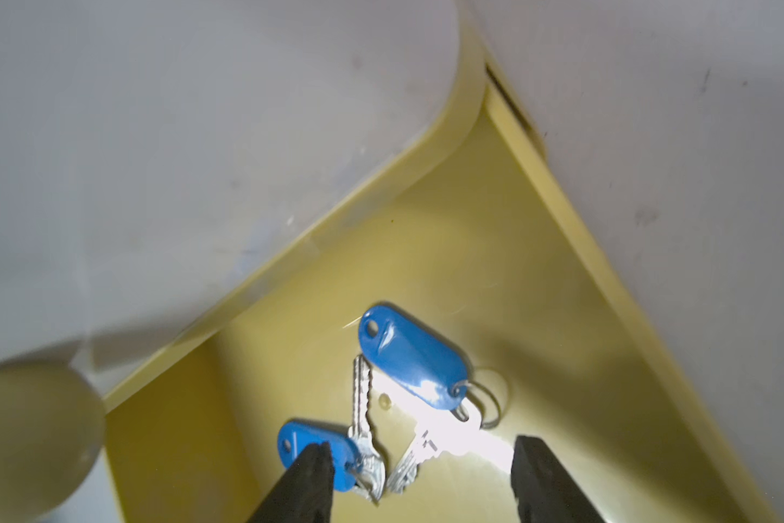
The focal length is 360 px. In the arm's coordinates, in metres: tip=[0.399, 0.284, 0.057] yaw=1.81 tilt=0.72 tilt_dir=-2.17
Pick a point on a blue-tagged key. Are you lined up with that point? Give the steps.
Blue-tagged key: at (403, 350)
Where the gripper would land if it went straight down: (455, 398)
Offset right in the image ≈ -0.020 m
Offset up in the image ≈ 0.014 m
Image right, in the arm's axes = (cos(yaw), sin(yaw)) = (cos(1.81), sin(1.81)) = (-0.237, 0.972)
Image up, in the arm's axes = (-sin(yaw), cos(yaw)) = (-0.972, -0.237)
Move = offset right × image right + offset up × image up = -0.020 × (-0.237, 0.972) + 0.014 × (-0.972, -0.237) = (-0.009, -0.023) m
New position = tip + move = (0.399, 0.284) + (-0.009, -0.023) = (0.390, 0.261) m
Distance to move = √((-0.009)² + (-0.023)²) = 0.025 m
Lined up (within 0.02 m)? 0.025 ≥ 0.02, so no
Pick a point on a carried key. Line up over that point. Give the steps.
Carried key: at (370, 474)
Where the gripper would land if it went straight down: (455, 398)
Offset right in the image ≈ -0.038 m
Offset up in the image ≈ -0.036 m
Image right, in the arm's axes = (cos(yaw), sin(yaw)) = (cos(1.81), sin(1.81)) = (-0.237, 0.972)
Image up, in the arm's axes = (-sin(yaw), cos(yaw)) = (-0.972, -0.237)
Move = offset right × image right + offset up × image up = -0.038 × (-0.237, 0.972) + (-0.036) × (-0.972, -0.237) = (0.044, -0.028) m
New position = tip + move = (0.399, 0.284) + (0.044, -0.028) = (0.443, 0.256) m
Distance to move = √(0.044² + (-0.028)²) = 0.052 m
Lined up already (within 0.02 m)? 0.052 ≥ 0.02, so no
